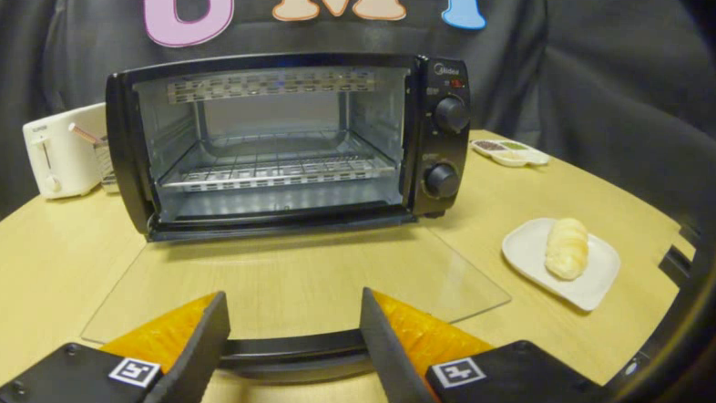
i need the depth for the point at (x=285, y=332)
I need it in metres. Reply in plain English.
The z-distance from the camera to the point at (x=285, y=332) is 0.197 metres.

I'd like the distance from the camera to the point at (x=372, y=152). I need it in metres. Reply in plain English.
The distance between the lens and the point at (x=372, y=152) is 0.372 metres.

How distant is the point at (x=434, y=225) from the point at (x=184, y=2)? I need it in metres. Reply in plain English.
A straight line from the point at (x=184, y=2) to the point at (x=434, y=225) would be 0.772 metres long.

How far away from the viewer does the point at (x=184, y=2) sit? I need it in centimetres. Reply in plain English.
The z-distance from the camera to the point at (x=184, y=2) is 47.0 centimetres.

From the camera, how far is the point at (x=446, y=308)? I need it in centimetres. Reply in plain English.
From the lens, the point at (x=446, y=308) is about 22.3 centimetres away.

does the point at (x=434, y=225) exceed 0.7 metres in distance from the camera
No.

